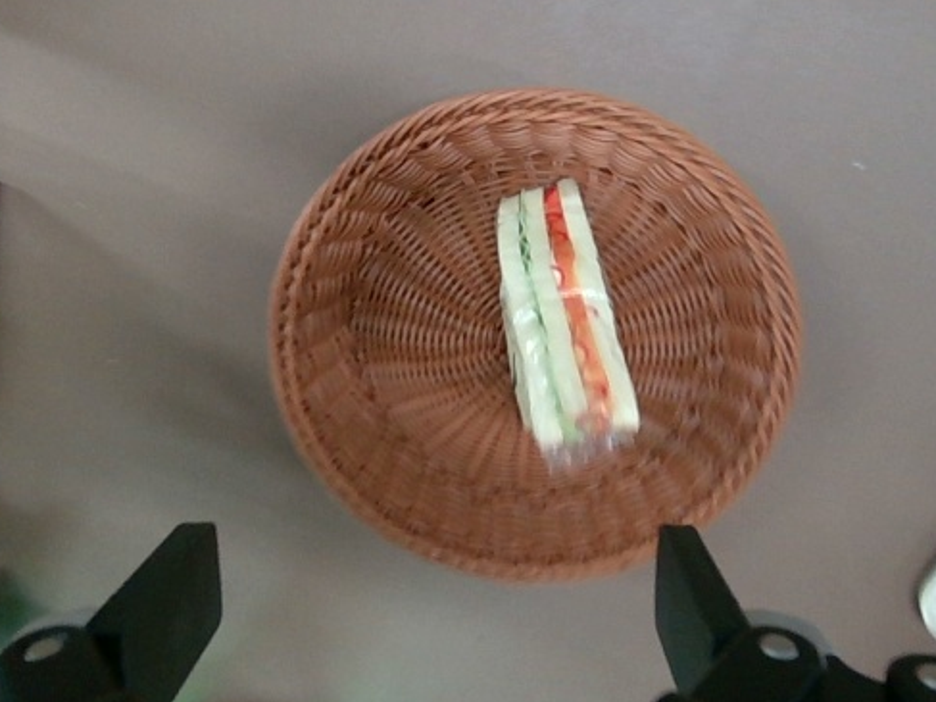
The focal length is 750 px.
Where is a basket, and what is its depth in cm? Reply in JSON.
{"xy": [389, 345], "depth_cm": 45.8}
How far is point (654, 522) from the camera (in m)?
0.452
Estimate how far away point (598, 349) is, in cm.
35.7
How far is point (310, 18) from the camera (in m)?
0.413
